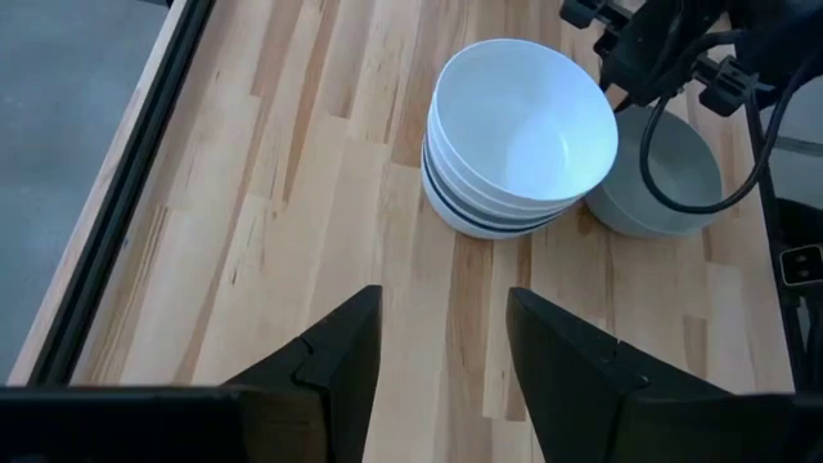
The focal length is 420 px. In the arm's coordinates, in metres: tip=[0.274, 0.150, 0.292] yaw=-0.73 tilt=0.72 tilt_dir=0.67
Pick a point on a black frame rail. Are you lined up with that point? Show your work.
Black frame rail: pixel (67, 335)
Going straight down, the gripper lands at: (377, 367)
Offset right in the image ≈ -0.264 m
Offset up in the image ≈ 0.021 m
Image right, in the arm's axes = (cos(yaw), sin(yaw)) = (cos(-0.73), sin(-0.73)) = (0.745, -0.667)
Image up, in the arm's axes = (-sin(yaw), cos(yaw)) = (0.667, 0.745)
Move = offset right × image right + offset up × image up = -0.264 × (0.745, -0.667) + 0.021 × (0.667, 0.745) = (-0.183, 0.192) m
Target = tip + move = (0.274, 0.150) + (-0.183, 0.192) = (0.091, 0.342) m
Distance to move = √((-0.183)² + 0.192²) = 0.265 m
Lined up (within 0.02 m)? 0.265 ≥ 0.02, so no
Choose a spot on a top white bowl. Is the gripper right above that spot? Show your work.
Top white bowl: pixel (524, 116)
Going straight down, the gripper lands at: (377, 367)
Offset right in the image ≈ 0.120 m
Offset up in the image ≈ 0.214 m
Image right, in the arm's axes = (cos(yaw), sin(yaw)) = (cos(-0.73), sin(-0.73)) = (0.745, -0.667)
Image up, in the arm's axes = (-sin(yaw), cos(yaw)) = (0.667, 0.745)
Move = offset right × image right + offset up × image up = 0.120 × (0.745, -0.667) + 0.214 × (0.667, 0.745) = (0.232, 0.079) m
Target = tip + move = (0.274, 0.150) + (0.232, 0.079) = (0.506, 0.229) m
Distance to move = √(0.232² + 0.079²) = 0.245 m
Lined up (within 0.02 m)? 0.245 ≥ 0.02, so no
